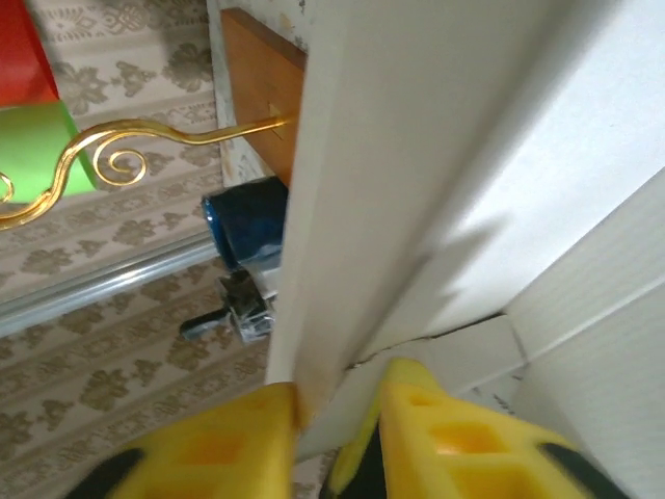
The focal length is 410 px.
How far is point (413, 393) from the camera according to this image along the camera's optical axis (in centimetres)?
8.3

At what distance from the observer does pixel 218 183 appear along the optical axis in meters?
0.698

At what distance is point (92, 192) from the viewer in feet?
1.894

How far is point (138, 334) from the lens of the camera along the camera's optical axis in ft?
2.267

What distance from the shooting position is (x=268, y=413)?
76 millimetres

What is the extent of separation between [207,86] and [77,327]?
1.511ft

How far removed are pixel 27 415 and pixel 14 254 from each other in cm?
24.2

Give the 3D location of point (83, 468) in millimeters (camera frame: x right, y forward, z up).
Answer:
(-363, 578, -316)

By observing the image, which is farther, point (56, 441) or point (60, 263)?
point (60, 263)

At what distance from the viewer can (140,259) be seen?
2.393 feet

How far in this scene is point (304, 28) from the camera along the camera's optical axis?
284mm

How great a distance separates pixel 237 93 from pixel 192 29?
0.141 m

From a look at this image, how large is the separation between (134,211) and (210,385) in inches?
12.13

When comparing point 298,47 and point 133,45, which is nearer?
point 298,47

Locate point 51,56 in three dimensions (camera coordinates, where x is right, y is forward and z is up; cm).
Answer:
(-29.5, 41.6, 20.0)

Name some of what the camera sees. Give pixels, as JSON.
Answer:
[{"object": "upright white wall", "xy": [416, 156]}]

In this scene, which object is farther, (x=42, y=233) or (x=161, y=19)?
(x=42, y=233)

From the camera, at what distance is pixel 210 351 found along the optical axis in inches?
27.40
